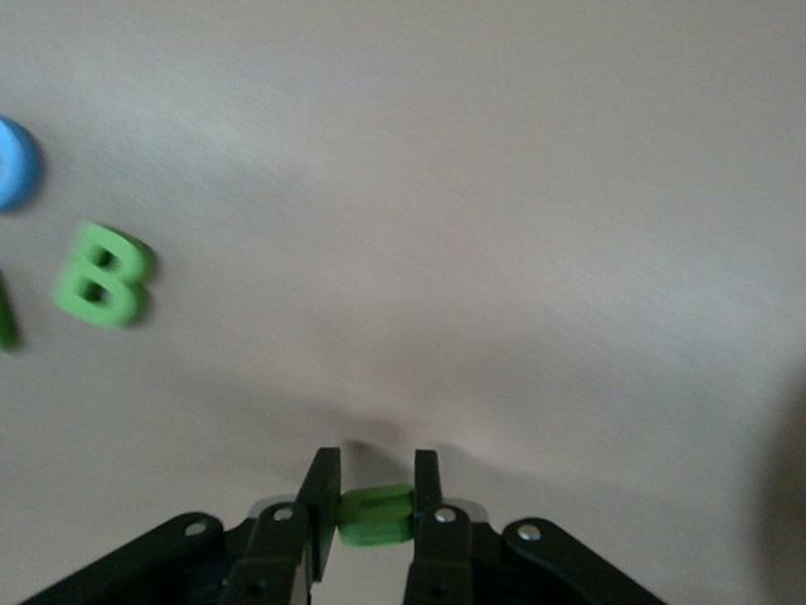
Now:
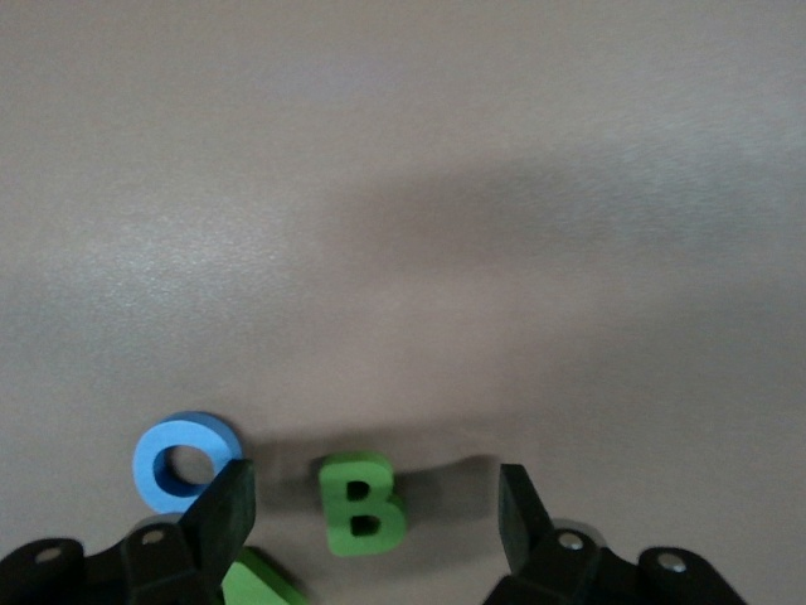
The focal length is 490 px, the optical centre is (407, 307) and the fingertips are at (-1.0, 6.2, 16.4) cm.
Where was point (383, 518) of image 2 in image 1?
[115, 298]
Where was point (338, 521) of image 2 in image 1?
[71, 272]
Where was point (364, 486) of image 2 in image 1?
[114, 261]
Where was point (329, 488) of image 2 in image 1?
[80, 240]
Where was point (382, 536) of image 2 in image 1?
[104, 311]
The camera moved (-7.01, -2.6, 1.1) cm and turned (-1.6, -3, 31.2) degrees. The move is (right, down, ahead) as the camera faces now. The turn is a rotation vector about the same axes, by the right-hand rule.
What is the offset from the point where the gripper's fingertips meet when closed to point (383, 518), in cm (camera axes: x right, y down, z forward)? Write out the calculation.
In image 1: (115, 298)
Lens distortion: small
Without the rotation = (115, 298) rotated by (1.6, 3, -31.2) degrees = (181, 427)
Disparity in x = 181 - 383 = -202 px
Pixels from centre = 181 - 407 = -226 px
Depth = (focal length · move right - pixels from centre · move ahead) / disparity = (490 · (-7.01) - (-226) · 1.1) / (-202) = (-3434.9 - (-248.6)) / (-202) = -3186.3 / (-202) = 15.8 cm
Right of the camera = (x - centre x) · depth / focal length = (383 - 407) · 15.8 / 490 = -0.8 cm
Down from the camera = (y - centre y) · depth / focal length = (518 - 307) · 15.8 / 490 = 6.8 cm
Offset = (right, down, depth) - fingertips = (-0.8, 6.8, 15.8) - (-1.0, 6.2, 16.4) = (0.2, 0.6, -0.6) cm
Between the fingers? yes
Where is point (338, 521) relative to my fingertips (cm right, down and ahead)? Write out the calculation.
In image 1: (71, 272)
Lens distortion: small
Without the rotation = (71, 272) rotated by (1.6, 3, -31.2) degrees = (133, 427)
Disparity in x = 133 - 338 = -205 px
Pixels from centre = 133 - 407 = -274 px
Depth = (focal length · move right - pixels from centre · move ahead) / disparity = (490 · (-7.01) - (-274) · 1.1) / (-205) = (-3434.9 - (-301.4)) / (-205) = -3133.5 / (-205) = 15.3 cm
Right of the camera = (x - centre x) · depth / focal length = (338 - 407) · 15.3 / 490 = -2.2 cm
Down from the camera = (y - centre y) · depth / focal length = (521 - 307) · 15.3 / 490 = 6.7 cm
Offset = (right, down, depth) - fingertips = (-2.2, 6.7, 15.3) - (-1.0, 6.2, 16.4) = (-1.2, 0.5, -1.1) cm
Between the fingers? yes
